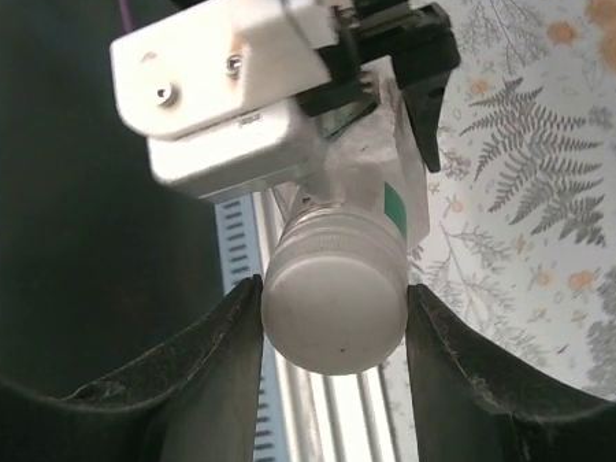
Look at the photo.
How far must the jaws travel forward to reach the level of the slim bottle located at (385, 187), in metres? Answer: 0.046
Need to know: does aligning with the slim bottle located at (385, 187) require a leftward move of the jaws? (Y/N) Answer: N
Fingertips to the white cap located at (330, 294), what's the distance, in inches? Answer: 0.5
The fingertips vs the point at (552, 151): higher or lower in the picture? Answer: lower
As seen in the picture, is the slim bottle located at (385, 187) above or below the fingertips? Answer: above
